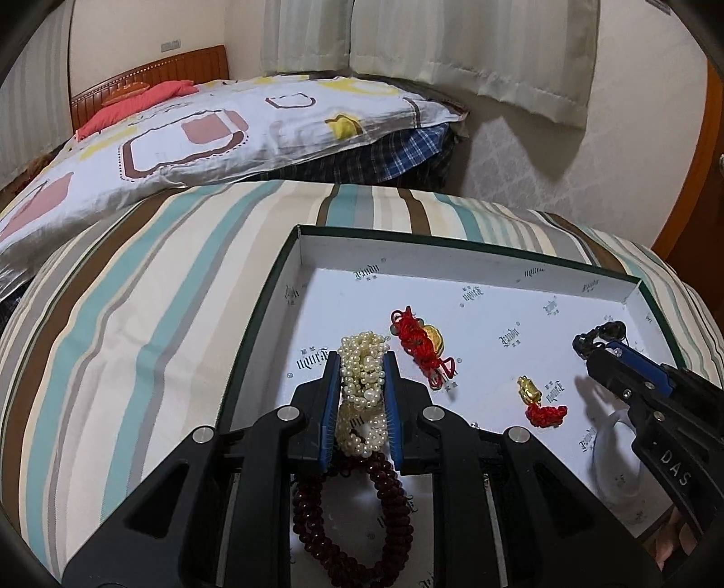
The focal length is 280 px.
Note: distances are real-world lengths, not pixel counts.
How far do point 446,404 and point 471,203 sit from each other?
0.276 metres

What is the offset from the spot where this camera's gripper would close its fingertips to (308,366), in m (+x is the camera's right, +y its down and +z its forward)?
(-0.028, 0.005, 0.014)

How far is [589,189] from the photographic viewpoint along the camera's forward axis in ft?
1.823

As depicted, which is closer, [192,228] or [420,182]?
[192,228]

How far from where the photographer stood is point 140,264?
19.0 cm

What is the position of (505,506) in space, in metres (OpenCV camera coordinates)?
(0.037, 0.056, 0.049)

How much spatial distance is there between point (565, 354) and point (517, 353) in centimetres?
4.5

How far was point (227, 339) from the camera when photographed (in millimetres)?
151

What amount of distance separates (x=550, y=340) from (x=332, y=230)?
17.1cm

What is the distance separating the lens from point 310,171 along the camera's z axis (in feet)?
1.740

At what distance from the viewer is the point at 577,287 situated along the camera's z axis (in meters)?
0.191

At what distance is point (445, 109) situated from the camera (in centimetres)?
68.1

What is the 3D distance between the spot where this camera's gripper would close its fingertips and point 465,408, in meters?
0.061

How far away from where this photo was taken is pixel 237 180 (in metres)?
0.415

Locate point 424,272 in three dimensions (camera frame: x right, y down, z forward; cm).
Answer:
(4.4, -1.4, 19.4)

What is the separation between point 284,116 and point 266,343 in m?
0.551

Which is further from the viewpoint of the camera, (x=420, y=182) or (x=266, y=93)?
(x=420, y=182)

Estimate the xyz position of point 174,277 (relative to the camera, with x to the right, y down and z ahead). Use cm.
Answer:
(-14.6, -1.1, 18.1)

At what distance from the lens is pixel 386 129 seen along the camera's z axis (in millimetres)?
586

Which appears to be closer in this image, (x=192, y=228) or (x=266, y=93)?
(x=192, y=228)

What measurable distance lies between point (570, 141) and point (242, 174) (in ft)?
2.700

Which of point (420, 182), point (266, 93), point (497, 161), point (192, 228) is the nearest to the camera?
point (192, 228)

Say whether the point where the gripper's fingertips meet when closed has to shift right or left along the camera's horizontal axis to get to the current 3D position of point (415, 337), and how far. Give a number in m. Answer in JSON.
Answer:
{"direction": "right", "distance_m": 0.030}

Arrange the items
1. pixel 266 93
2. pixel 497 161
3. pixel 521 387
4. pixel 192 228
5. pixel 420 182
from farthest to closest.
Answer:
pixel 420 182 > pixel 497 161 > pixel 266 93 > pixel 192 228 > pixel 521 387

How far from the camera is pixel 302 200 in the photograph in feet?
0.879

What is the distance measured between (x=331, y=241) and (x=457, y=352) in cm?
10.6

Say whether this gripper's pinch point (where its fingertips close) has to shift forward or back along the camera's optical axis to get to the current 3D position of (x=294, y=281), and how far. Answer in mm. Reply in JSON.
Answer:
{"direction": "forward", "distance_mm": 49}
